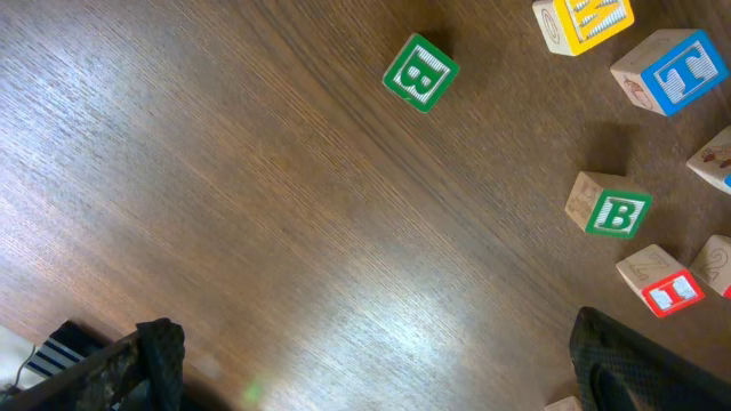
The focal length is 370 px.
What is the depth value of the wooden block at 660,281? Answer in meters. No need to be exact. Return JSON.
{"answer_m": 0.24}
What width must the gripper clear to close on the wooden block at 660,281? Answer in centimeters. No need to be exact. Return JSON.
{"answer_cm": 3}
